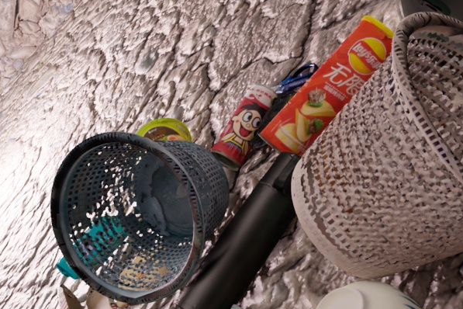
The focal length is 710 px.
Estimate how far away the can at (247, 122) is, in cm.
110.5
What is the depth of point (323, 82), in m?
0.93
